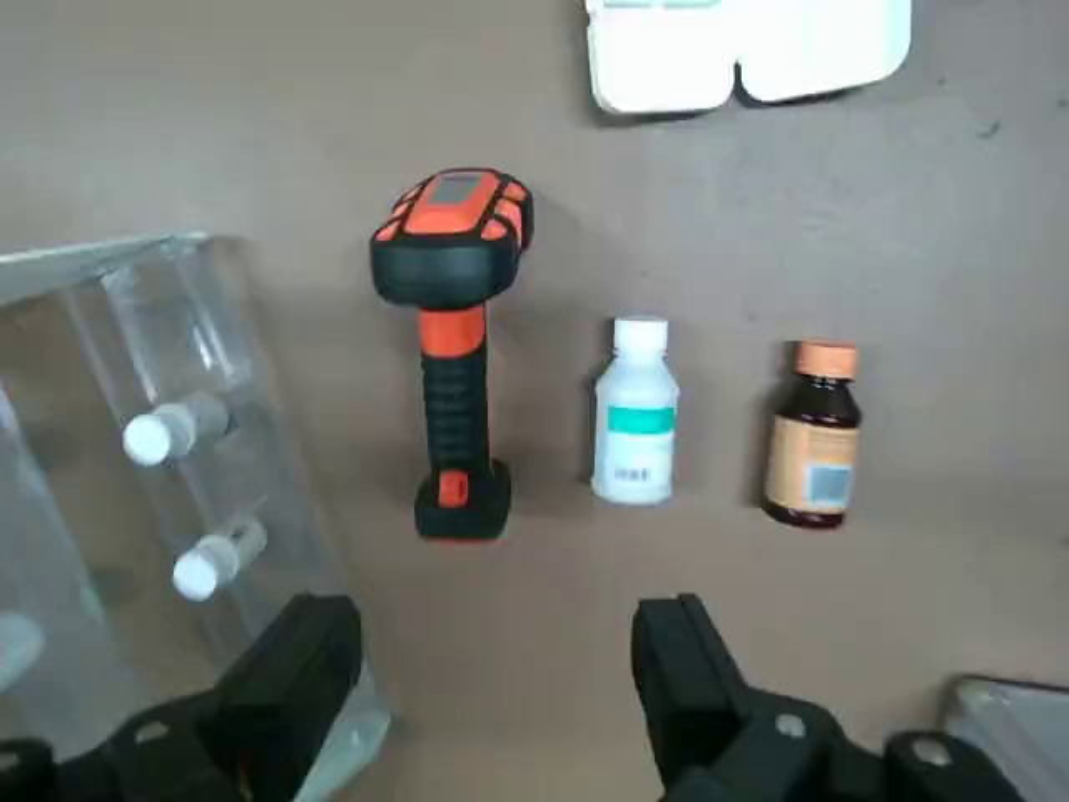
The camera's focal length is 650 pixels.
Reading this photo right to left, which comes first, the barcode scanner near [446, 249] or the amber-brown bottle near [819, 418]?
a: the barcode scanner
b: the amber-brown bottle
b: the amber-brown bottle
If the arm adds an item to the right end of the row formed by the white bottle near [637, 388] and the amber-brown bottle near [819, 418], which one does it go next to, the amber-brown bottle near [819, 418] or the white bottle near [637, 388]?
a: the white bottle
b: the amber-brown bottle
b: the amber-brown bottle
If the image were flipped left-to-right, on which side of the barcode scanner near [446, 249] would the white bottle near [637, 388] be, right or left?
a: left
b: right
a: left
